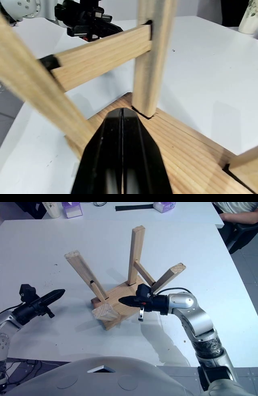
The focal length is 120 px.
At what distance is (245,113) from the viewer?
21.3 cm

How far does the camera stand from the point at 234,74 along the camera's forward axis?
30.1cm

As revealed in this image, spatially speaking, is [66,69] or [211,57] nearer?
[66,69]

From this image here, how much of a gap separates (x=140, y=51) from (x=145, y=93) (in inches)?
2.41

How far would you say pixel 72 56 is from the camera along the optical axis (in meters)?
0.092

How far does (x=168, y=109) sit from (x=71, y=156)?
17.8 centimetres

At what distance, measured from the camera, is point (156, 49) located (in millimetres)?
134

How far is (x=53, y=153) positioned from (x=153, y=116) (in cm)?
16.0

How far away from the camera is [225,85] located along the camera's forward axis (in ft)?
0.882

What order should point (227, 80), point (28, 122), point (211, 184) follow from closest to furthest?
point (211, 184), point (28, 122), point (227, 80)

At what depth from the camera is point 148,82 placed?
161 mm

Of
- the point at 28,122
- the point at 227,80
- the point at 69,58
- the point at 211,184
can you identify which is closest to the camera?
the point at 69,58

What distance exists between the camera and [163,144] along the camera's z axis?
0.540 ft

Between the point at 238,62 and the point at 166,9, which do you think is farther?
the point at 238,62

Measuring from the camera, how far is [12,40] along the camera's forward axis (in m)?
0.067

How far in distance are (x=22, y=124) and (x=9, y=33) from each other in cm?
20.4

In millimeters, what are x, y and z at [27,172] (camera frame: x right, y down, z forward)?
(-129, 90, 160)

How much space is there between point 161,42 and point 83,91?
199 mm

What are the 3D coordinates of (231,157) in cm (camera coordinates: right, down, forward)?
(13.1, 6.5, 14.9)

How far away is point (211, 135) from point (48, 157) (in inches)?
9.50

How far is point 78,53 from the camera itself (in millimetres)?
94

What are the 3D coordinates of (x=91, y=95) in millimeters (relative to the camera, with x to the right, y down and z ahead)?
(-74, -19, 264)

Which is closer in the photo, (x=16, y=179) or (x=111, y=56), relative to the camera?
(x=111, y=56)
